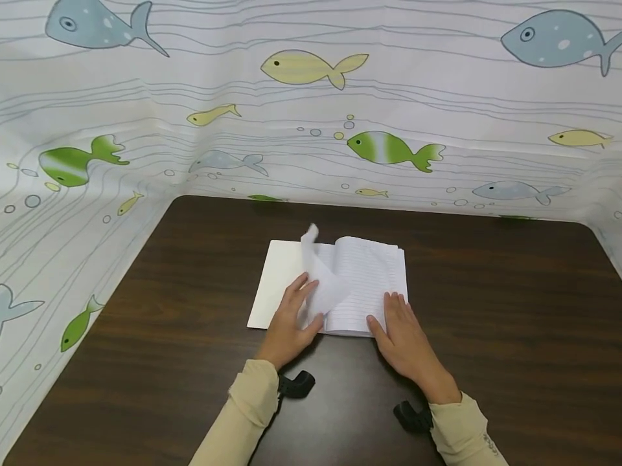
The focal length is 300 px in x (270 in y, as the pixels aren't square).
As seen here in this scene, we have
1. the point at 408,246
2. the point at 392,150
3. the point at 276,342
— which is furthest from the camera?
the point at 408,246

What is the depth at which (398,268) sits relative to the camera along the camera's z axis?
602mm

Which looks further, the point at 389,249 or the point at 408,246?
the point at 408,246

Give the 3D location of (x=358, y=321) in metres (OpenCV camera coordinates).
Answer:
(0.081, 0.169, 0.510)

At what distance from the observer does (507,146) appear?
47.3 cm

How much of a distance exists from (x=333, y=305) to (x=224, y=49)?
0.45 meters

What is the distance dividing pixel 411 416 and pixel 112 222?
0.62m

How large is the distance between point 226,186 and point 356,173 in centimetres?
31.7

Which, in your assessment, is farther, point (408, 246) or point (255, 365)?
point (408, 246)

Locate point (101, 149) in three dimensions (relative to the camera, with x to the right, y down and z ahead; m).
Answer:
(-0.367, -0.163, 0.558)

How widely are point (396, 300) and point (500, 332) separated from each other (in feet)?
0.62

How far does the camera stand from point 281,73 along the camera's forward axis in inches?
17.10

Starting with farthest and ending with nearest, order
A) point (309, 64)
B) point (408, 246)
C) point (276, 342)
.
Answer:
1. point (408, 246)
2. point (276, 342)
3. point (309, 64)

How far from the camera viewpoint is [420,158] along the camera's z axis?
1.730 feet

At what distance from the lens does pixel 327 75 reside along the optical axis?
1.430ft

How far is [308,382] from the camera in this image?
0.46 meters

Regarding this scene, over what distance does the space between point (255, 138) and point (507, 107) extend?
41.9 cm

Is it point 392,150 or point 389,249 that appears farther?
point 389,249

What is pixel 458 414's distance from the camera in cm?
36.2

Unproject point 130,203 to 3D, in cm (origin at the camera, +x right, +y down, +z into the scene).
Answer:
(-35.6, -6.5, 62.3)

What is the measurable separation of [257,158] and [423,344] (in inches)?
19.33

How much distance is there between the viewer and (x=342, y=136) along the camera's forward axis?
0.55 metres

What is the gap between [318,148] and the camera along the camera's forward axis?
57.8cm
